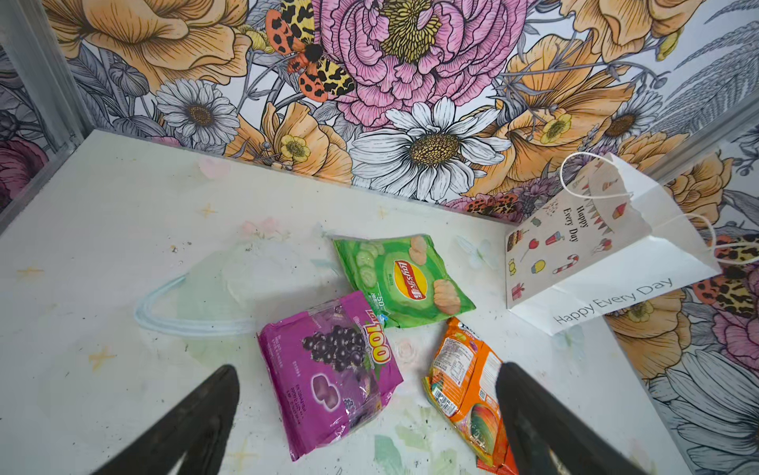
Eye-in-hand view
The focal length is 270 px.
Question: To make the magenta packet at (x=330, y=361) bump the orange-white packet at (x=459, y=383) by a sideways shove, should the shove go leftward or rightward, as the camera sees it?
Answer: Rightward.

Question: Which sideways error, right or left from the camera's view, does the orange-white packet at (x=459, y=383) have when the gripper is the reference?
Answer: Right.

Question: If the arm drove the camera straight at either of the magenta packet at (x=330, y=361) or the green packet at (x=396, y=269) at the same speed, which would leave less time to stop before impact?
Answer: The magenta packet.

Question: If pixels are streamed from the bottom row upward, does the green packet at (x=396, y=269) arrive after the orange-white packet at (x=459, y=383)?
Answer: Yes.

